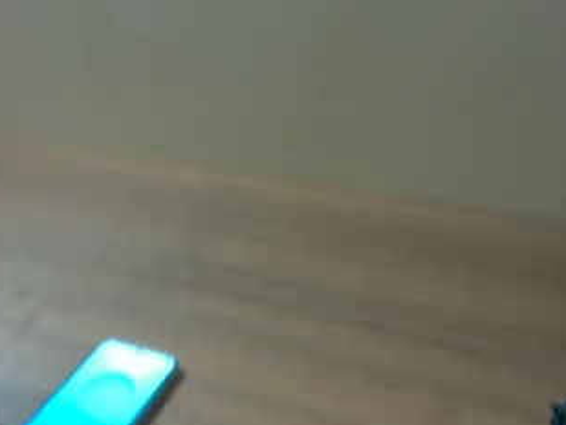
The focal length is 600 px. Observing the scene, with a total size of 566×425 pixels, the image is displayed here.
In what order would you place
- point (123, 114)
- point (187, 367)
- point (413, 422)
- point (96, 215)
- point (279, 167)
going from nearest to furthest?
point (413, 422), point (187, 367), point (96, 215), point (279, 167), point (123, 114)

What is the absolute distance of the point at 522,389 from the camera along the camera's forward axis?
0.423 meters

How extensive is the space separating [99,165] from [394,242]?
0.398m

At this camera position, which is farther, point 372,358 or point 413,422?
point 372,358

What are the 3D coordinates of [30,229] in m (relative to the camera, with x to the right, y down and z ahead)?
(-0.268, 0.018, 0.626)

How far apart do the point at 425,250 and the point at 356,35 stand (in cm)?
23.2

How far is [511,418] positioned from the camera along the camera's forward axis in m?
0.401

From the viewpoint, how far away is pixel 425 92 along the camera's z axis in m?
0.618

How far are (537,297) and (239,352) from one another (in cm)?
26.4

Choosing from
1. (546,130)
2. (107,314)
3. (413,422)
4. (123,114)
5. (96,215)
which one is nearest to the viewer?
(413,422)

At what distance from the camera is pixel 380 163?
2.214ft

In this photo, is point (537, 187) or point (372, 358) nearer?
point (372, 358)

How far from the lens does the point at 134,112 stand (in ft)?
2.506

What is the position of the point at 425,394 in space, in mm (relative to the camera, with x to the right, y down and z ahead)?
(101, 128, 420)

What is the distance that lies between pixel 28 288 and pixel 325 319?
10.58 inches

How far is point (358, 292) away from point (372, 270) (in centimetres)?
3.7

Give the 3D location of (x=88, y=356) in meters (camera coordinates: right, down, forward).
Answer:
(-0.149, 0.110, 0.454)

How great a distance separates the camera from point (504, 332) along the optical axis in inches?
18.76

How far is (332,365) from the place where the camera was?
446 mm

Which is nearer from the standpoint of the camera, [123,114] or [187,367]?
[187,367]

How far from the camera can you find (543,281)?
1.767 ft

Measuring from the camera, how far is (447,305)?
51.0cm
